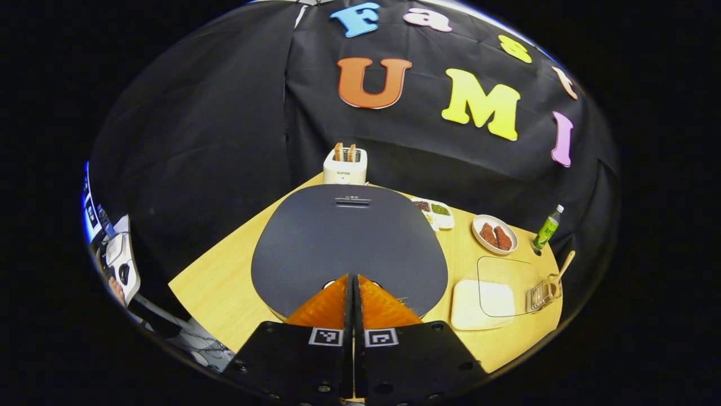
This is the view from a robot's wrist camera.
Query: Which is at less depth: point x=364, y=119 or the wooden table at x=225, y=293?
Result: the wooden table at x=225, y=293
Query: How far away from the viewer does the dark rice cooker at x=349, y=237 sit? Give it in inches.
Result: 7.2 inches
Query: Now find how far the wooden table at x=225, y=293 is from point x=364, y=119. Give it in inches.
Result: 29.2 inches
